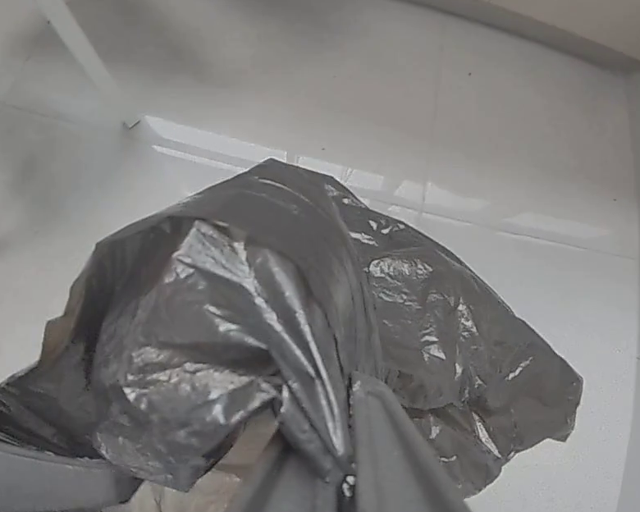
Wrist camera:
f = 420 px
From the lens, the surface at (341, 98) is about 72.3 centimeters away.
The z-distance from the camera to the surface at (25, 43) is 68.1 centimeters.
The depth of the surface at (637, 445) is 64.6 centimeters.
By my estimate, the surface at (76, 174) is 65.5 centimeters from the camera.
The surface at (629, 372) appears at a camera distance of 69.1 centimeters.
By my estimate, the surface at (442, 157) is 72.3 centimeters from the camera.
The distance from the camera to the surface at (459, 112) is 74.1 centimeters.
